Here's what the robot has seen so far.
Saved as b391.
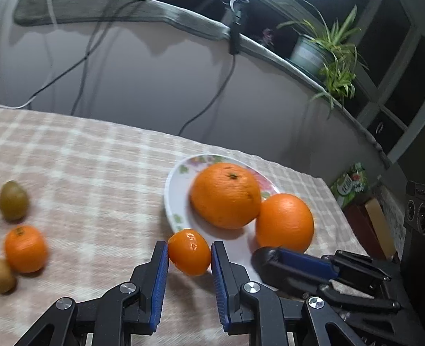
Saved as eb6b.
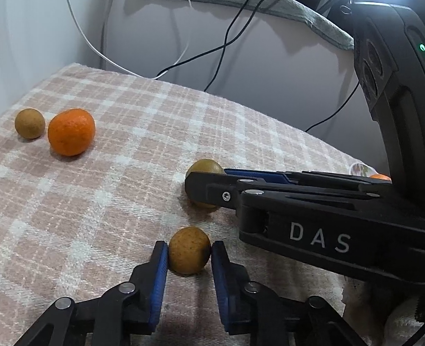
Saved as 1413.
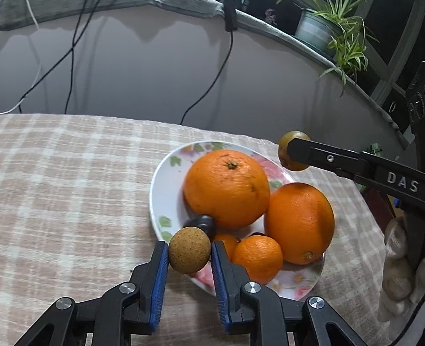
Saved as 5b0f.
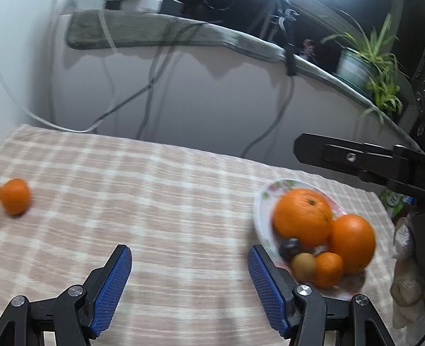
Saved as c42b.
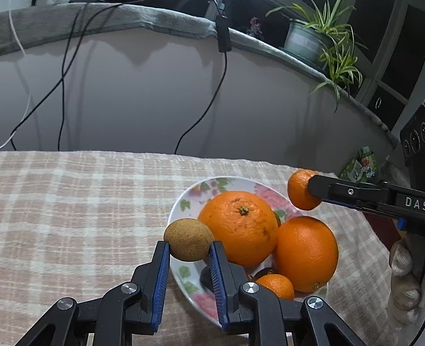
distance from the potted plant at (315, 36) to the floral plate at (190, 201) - 52.0 cm.
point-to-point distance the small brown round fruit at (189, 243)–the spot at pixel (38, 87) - 38.6 cm.
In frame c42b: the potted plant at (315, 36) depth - 41.4 cm.
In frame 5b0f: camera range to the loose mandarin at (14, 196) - 14.0 cm.
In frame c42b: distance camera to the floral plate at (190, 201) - 20.0 cm.
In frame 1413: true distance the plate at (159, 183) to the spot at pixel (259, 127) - 41.7 cm.
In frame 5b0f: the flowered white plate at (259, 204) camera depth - 22.6 cm.
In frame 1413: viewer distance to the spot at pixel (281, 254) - 13.9 cm.
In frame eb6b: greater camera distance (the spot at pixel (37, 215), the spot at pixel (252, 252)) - The spot at pixel (252, 252).
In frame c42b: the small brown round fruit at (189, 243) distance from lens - 11.1 cm.
